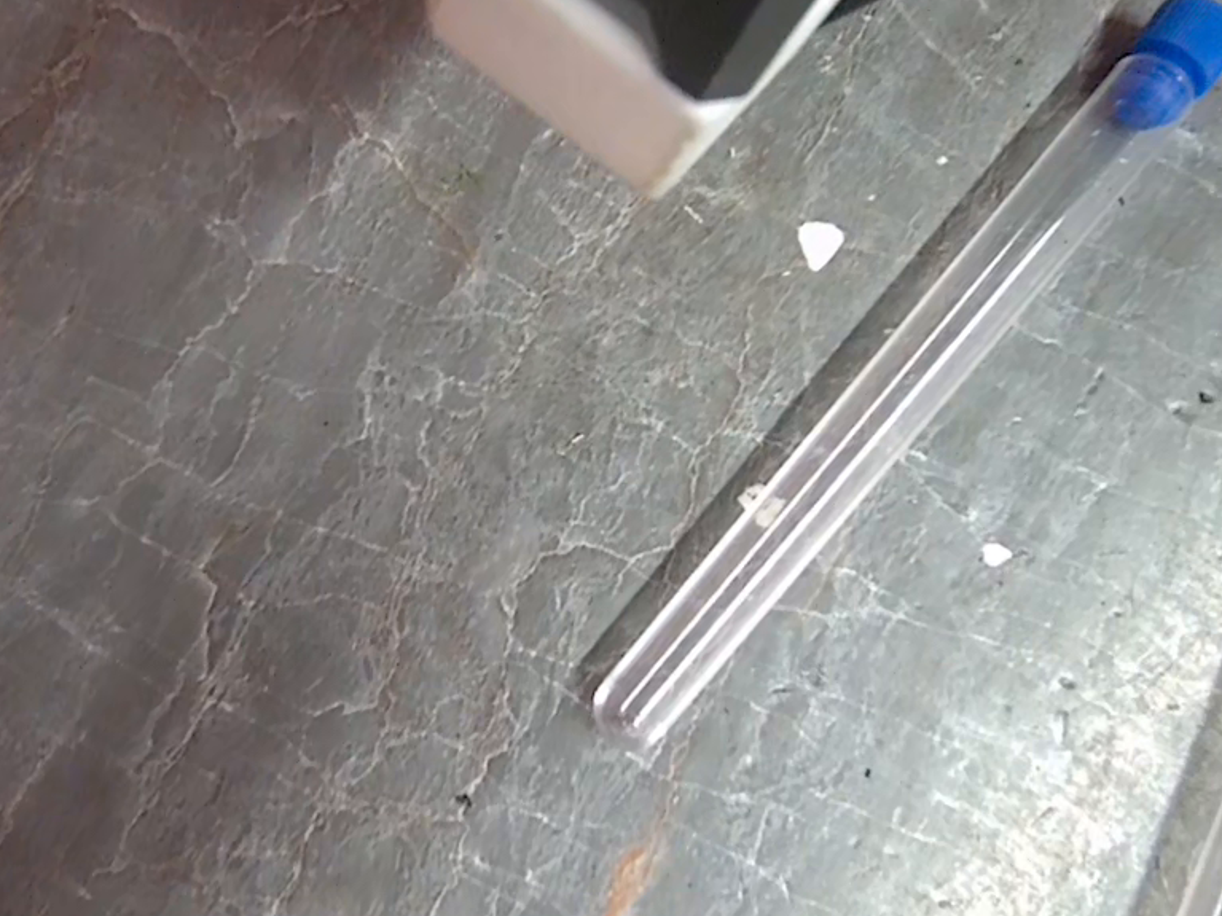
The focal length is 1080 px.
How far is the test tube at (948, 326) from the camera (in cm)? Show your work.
Real size ≈ 16.4 cm
Endpoints: (607, 727), (1221, 7)
Apparent size = sqrt((1221 - 607)^2 + (727 - 7)^2) = 946 px
Distance = focal length * real size / apparent size = 1080 * 16.4 / 946 = 18.7 cm
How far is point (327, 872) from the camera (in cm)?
20.2
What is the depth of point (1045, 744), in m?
0.196
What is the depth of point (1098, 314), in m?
0.203
